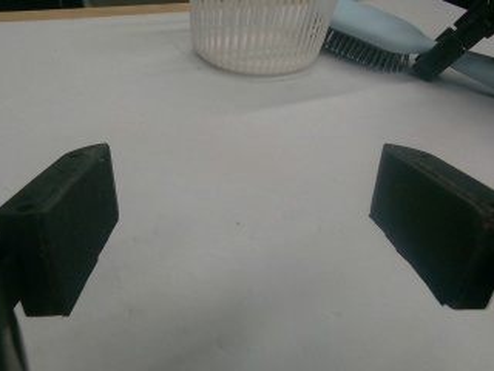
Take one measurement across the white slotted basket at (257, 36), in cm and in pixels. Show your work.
Actual size ≈ 11.7 cm
Opposite edges: (192, 37), (323, 37)
Size in pixels = 323 - 192 = 131 px
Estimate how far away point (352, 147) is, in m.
0.236
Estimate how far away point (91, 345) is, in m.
0.122
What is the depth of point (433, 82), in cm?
34.1
